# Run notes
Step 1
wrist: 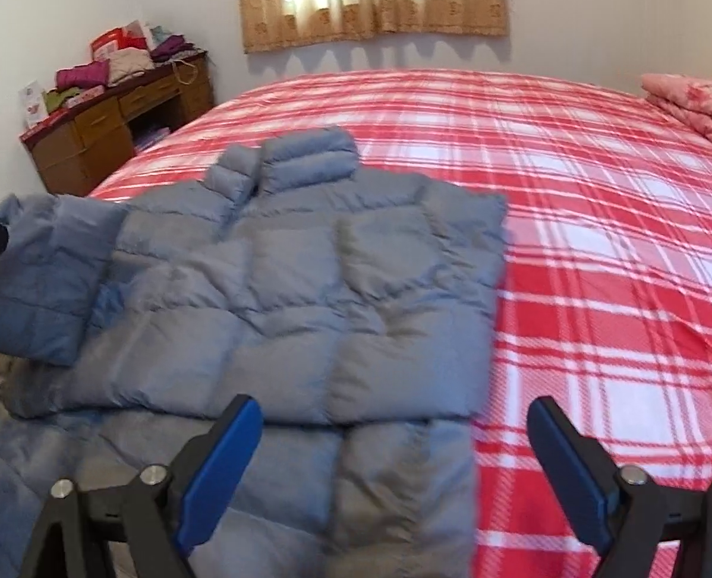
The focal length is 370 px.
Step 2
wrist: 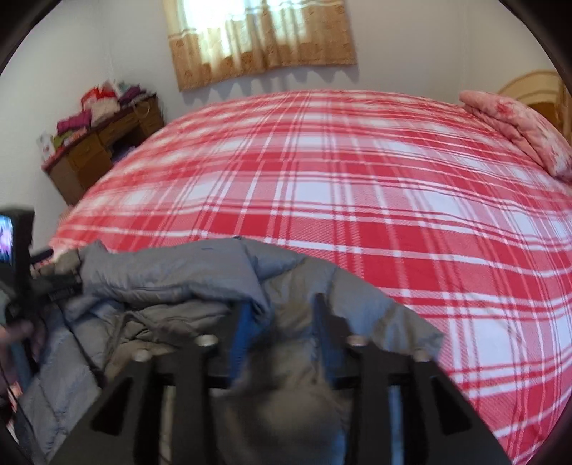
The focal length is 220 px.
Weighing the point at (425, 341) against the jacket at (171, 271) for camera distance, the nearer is the point at (425, 341).
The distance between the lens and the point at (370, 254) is 19.6 cm.
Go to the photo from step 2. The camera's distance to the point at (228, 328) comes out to 8.7 cm.
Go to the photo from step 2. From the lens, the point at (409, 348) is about 10.8 cm away.
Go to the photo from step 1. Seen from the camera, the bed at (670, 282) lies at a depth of 22.9 cm.
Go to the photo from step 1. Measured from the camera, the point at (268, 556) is 12.6 cm away.
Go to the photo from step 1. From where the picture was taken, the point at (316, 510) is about 14.6 cm away.
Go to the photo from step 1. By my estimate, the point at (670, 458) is 13.3 cm from the camera.
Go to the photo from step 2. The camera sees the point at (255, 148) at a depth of 39.8 cm.
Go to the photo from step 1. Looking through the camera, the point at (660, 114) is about 66.0 cm away.
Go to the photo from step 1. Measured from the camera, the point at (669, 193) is 33.9 cm away.
